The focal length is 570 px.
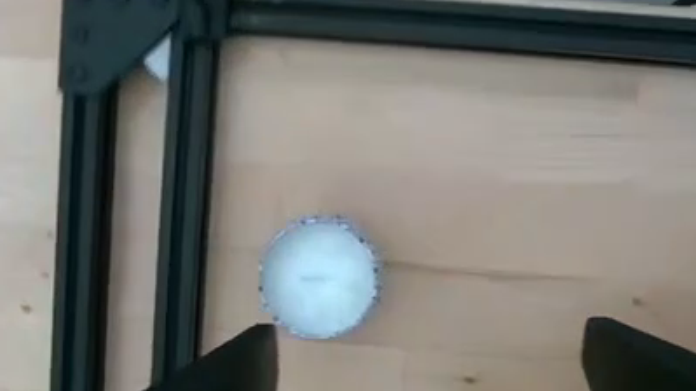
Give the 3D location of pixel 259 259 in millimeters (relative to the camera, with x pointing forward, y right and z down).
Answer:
(311, -48, 35)

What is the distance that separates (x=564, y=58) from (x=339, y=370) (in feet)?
0.670

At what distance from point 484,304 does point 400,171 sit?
3.31 inches

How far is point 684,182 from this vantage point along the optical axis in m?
0.285

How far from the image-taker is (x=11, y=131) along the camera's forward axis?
1.068ft

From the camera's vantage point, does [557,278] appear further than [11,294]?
No

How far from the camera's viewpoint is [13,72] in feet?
1.066

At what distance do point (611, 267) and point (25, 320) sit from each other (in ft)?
1.072

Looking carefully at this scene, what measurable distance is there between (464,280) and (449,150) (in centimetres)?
6.9

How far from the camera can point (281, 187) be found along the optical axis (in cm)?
31.0

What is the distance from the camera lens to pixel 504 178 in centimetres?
29.5

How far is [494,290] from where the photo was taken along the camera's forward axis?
11.68 inches

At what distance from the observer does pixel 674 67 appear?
0.285 meters

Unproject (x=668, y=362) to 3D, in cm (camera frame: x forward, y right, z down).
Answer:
(7.9, 4.7, 2.4)

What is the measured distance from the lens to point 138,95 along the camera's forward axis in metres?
0.318

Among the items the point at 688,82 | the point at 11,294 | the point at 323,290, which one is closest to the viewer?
the point at 323,290

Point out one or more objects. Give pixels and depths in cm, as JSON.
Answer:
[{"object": "tealight disc", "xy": [320, 278], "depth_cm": 25.7}]

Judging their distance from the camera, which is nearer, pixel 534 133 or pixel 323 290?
pixel 323 290
